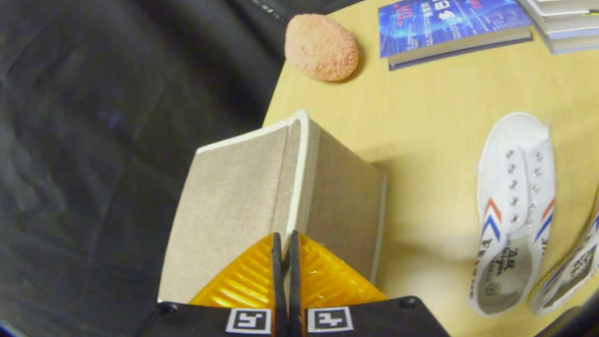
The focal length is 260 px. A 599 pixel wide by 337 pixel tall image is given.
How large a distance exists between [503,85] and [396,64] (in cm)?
22.3

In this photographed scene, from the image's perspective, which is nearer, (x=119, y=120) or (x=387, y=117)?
(x=387, y=117)

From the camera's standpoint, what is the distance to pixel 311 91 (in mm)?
615

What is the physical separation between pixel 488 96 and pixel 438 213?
0.691 ft

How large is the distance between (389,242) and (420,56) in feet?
1.210

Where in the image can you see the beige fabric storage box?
[341, 199]

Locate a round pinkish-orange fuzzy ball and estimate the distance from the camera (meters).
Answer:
(321, 48), 0.478 meters

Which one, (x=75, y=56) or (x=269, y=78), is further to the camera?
(x=269, y=78)

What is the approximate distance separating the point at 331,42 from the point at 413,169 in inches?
12.93

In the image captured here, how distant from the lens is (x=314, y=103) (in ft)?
1.944

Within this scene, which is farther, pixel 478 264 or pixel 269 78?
pixel 269 78

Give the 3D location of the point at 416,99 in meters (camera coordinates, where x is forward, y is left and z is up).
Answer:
(0.402, -0.203, 0.130)

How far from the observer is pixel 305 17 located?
500 millimetres

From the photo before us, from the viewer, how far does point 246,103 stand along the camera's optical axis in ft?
2.575

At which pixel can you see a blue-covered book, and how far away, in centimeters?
(449, 22), 34.2 centimeters

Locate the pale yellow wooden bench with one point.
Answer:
(433, 103)

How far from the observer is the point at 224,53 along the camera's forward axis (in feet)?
2.317

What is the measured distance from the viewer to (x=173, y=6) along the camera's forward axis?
21.70 inches

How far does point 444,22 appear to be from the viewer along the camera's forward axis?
13.82 inches

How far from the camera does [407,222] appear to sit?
35.4cm

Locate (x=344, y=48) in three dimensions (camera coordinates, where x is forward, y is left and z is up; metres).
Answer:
(0.468, -0.093, 0.274)
